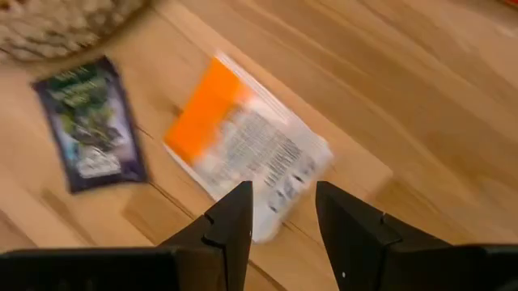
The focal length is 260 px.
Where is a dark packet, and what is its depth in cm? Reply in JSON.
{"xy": [89, 121], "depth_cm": 16.2}
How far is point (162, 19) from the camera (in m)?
0.133
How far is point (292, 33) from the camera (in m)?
0.114
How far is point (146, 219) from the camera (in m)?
0.168
